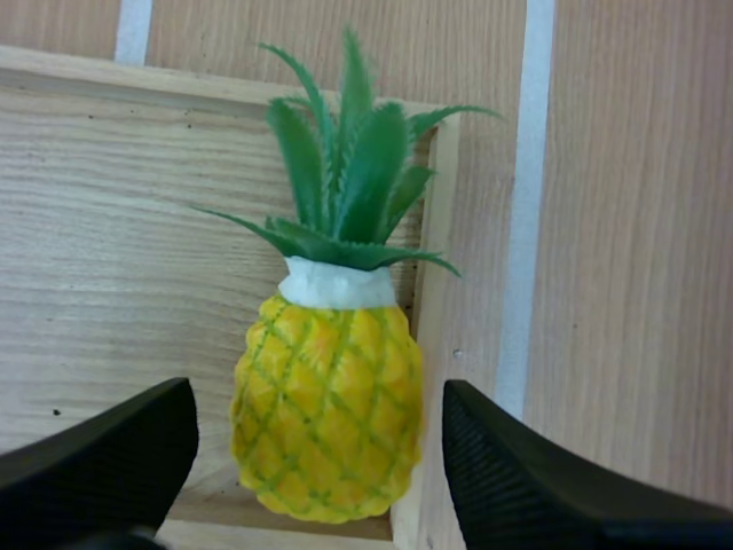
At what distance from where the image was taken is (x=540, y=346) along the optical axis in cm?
17.8

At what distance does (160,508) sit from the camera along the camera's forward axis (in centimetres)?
9.8

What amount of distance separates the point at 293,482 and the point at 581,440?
0.410ft

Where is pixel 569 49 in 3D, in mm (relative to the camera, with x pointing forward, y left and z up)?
(181, -83, 95)

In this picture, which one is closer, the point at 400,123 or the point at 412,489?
the point at 400,123

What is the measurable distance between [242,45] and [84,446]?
0.159 meters

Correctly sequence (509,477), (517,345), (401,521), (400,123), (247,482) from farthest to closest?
(517,345) > (401,521) > (247,482) > (400,123) > (509,477)

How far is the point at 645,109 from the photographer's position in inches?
7.17

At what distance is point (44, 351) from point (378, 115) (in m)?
0.151

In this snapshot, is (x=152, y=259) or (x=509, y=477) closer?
(x=509, y=477)

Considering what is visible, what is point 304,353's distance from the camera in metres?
0.112

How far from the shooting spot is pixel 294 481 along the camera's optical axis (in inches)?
4.38

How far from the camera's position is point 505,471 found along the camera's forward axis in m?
0.076

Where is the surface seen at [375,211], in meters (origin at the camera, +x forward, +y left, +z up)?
(0.111, -0.001, 0.017)

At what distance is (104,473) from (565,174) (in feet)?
0.592

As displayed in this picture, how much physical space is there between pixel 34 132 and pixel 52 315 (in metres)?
0.068

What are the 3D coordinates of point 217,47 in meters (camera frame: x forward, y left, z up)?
(0.176, 0.061, 0.093)

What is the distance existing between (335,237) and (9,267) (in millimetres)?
133

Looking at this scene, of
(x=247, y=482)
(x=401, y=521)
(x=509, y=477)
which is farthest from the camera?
(x=401, y=521)

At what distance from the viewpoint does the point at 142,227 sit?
0.539 feet

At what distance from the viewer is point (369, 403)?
11.1 cm

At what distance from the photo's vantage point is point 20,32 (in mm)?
173

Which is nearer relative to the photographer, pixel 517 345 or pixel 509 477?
pixel 509 477
